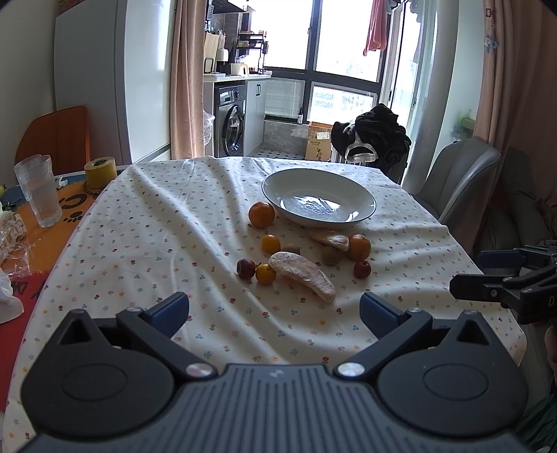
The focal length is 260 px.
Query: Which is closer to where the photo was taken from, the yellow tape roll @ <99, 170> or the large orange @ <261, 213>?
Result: the large orange
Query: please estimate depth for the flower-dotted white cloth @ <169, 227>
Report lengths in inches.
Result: 15.3 in
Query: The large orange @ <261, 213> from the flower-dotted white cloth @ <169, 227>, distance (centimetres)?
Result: 15.0 cm
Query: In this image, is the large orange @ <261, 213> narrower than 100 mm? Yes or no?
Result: yes
